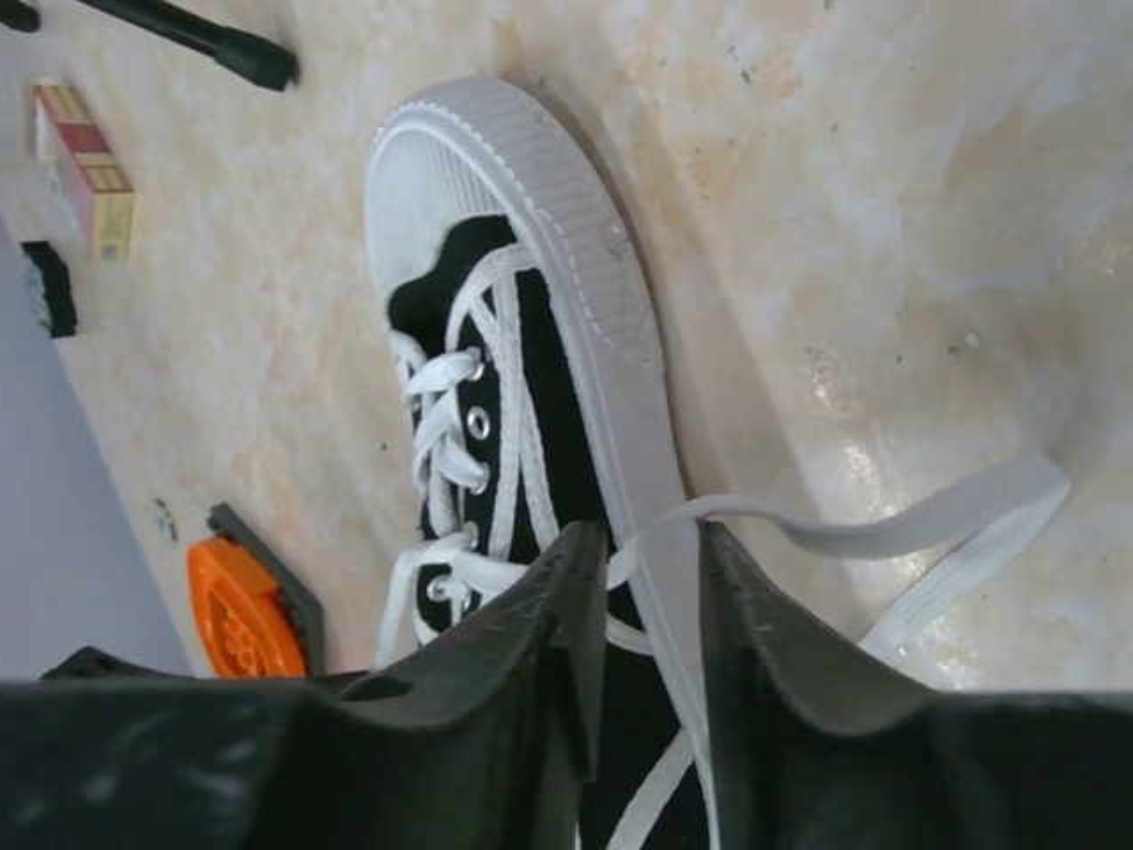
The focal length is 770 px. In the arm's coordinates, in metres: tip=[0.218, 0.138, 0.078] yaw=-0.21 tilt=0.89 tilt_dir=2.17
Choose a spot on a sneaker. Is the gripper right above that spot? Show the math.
Sneaker: at (503, 255)
Going straight down, the gripper lands at: (825, 453)
Offset right in the image ≈ -0.067 m
Offset up in the image ≈ 0.048 m
Image right, in the arm's axes = (cos(yaw), sin(yaw)) = (cos(-0.21), sin(-0.21)) = (0.978, -0.208)
Image up, in the arm's axes = (-sin(yaw), cos(yaw)) = (0.208, 0.978)
Move = offset right · image right + offset up · image up = -0.067 · (0.978, -0.208) + 0.048 · (0.208, 0.978) = (-0.056, 0.061) m
Goal = tip + move = (0.218, 0.138) + (-0.056, 0.061) = (0.162, 0.199) m
Distance to move = √((-0.056)² + 0.061²) = 0.083 m
Lined up (within 0.02 m)? 0.083 ≥ 0.02, so no
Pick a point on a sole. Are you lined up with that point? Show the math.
Sole: at (498, 128)
Going straight down, the gripper lands at: (825, 453)
Offset right in the image ≈ -0.083 m
Offset up in the image ≈ 0.079 m
Image right, in the arm's axes = (cos(yaw), sin(yaw)) = (cos(-0.21), sin(-0.21)) = (0.978, -0.208)
Image up, in the arm's axes = (-sin(yaw), cos(yaw)) = (0.208, 0.978)
Move = offset right · image right + offset up · image up = -0.083 · (0.978, -0.208) + 0.079 · (0.208, 0.978) = (-0.065, 0.095) m
Goal = tip + move = (0.218, 0.138) + (-0.065, 0.095) = (0.153, 0.233) m
Distance to move = √((-0.065)² + 0.095²) = 0.115 m
Lined up (within 0.02 m)? 0.115 ≥ 0.02, so no
